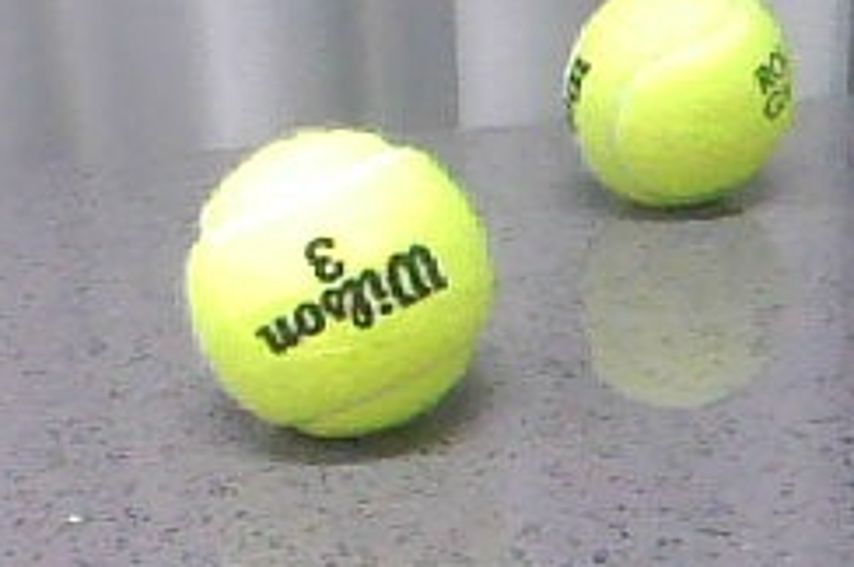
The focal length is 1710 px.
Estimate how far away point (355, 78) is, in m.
0.672
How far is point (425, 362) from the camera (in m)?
0.371
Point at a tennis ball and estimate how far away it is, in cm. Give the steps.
Pixel: (684, 75)
Endpoints: (565, 89), (792, 89)
Size in pixels = 792 - 565 = 227 px
Actual size ~ 6.5 cm
Depth = focal length * actual size / size in pixels = 1710 * 6.5 / 227 = 49.0 cm
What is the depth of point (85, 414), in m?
0.426
